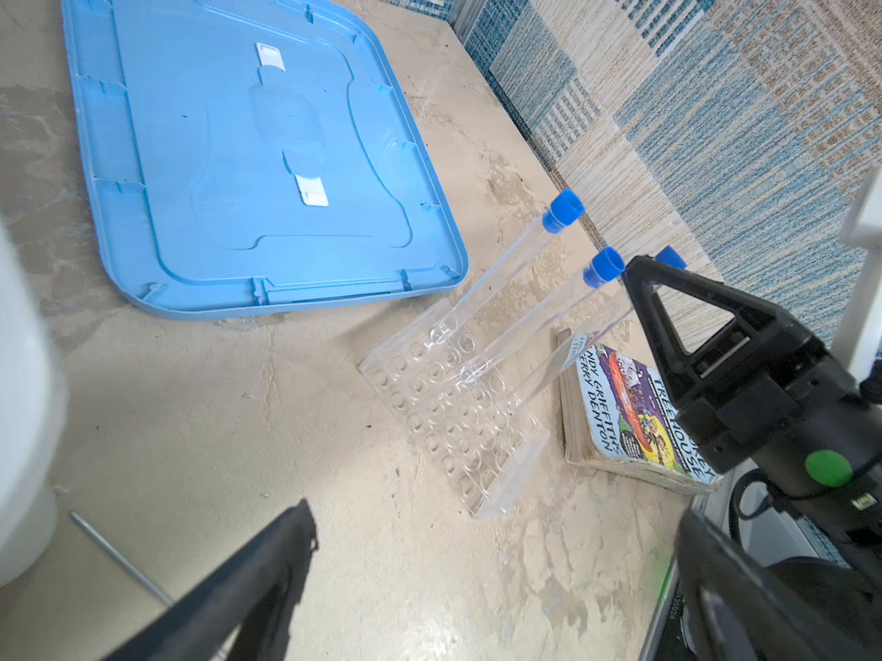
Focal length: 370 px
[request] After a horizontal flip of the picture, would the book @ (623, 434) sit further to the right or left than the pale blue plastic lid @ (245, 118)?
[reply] left
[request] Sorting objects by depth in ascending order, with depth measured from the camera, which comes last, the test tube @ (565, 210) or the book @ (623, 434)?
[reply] the book
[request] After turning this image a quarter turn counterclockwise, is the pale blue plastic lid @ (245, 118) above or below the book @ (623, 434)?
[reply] below
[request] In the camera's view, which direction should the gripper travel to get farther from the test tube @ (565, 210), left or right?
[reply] left
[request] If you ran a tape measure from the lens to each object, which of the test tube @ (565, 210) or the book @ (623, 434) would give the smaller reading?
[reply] the test tube
